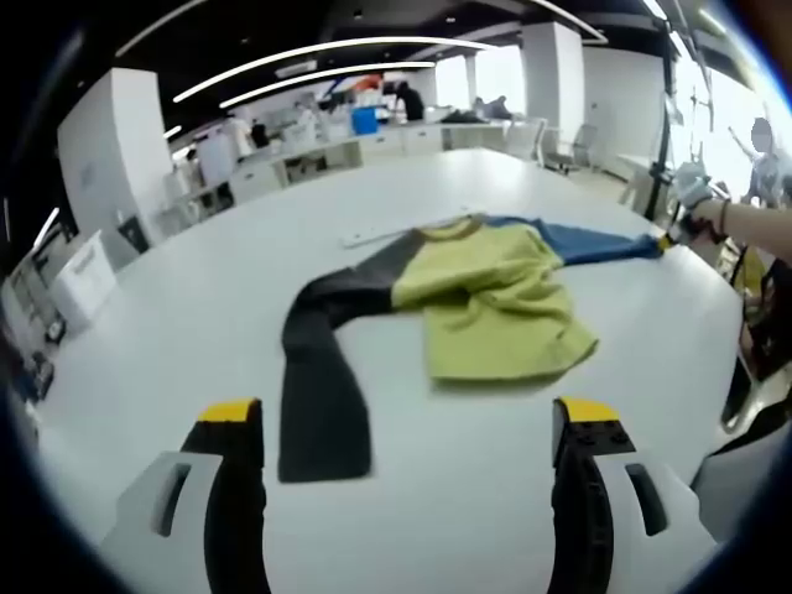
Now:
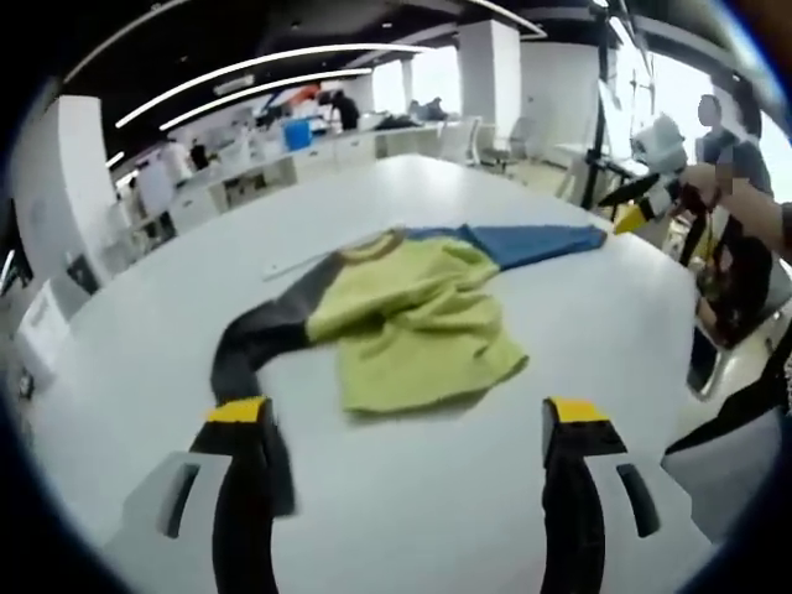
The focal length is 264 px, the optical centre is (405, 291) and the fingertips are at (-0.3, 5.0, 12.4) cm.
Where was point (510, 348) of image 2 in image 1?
[584, 335]
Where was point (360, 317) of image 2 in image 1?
[446, 289]
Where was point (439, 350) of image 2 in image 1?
[523, 330]
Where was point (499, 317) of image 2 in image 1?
[571, 307]
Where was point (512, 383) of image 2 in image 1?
[582, 367]
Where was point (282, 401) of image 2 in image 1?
[363, 363]
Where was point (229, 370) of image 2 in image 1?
[304, 328]
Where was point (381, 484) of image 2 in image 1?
[461, 453]
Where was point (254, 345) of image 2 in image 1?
[333, 306]
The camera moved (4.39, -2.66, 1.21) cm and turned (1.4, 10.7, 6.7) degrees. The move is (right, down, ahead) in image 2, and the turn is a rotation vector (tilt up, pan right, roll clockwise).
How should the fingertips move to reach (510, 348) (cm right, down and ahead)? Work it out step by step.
Same point in image 1: (584, 335)
Lens distortion: noticeable, but triangulation still works here
Without the rotation = (584, 335) rotated by (-1.4, -10.7, -6.7) degrees = (524, 320)
Shift in y = 320 - 348 = -28 px
Pixels from centre = 320 - 291 = 29 px
Depth = (focal length * move down - pixels from centre * move ahead) / shift = (264 * (-2.66) - 29 * 1.21) / (-28) = (-702.24 - 35.09) / (-28) = -737.33 / (-28) = 26.3 cm
Right of the camera: about 11.4 cm
Down from the camera: about 6.1 cm
From the fingertips = (right, down, depth) - fingertips = (11.4, 6.1, 26.3) - (-0.3, 5.0, 12.4) = (11.7, 1.1, 13.9) cm
Would closing now pinch that exact spot? no
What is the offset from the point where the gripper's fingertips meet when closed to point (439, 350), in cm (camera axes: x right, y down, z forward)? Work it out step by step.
Same point in image 1: (523, 330)
Lens distortion: too large to triangulate
Depth by eye: about 27.3 cm
Right of the camera: about 3.7 cm
Down from the camera: about 6.3 cm
From the fingertips = (right, down, depth) - fingertips = (3.7, 6.3, 27.3) - (-0.3, 5.0, 12.4) = (4.0, 1.3, 14.9) cm
Would closing now pinch that exact spot? no
